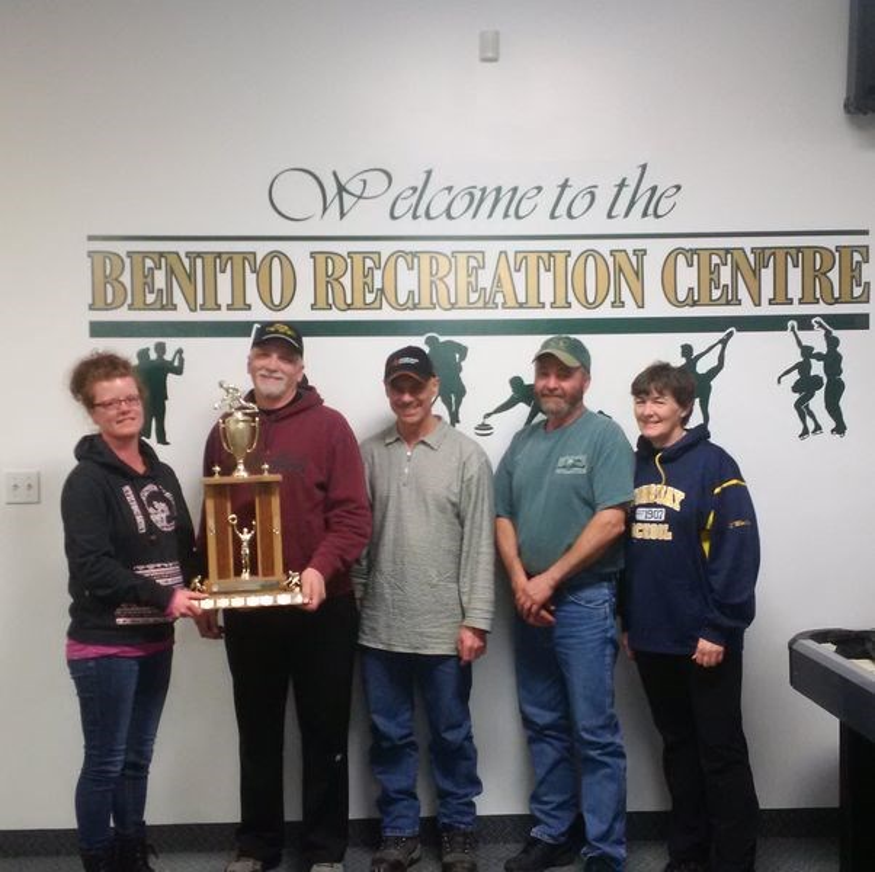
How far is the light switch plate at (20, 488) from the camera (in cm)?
300.4
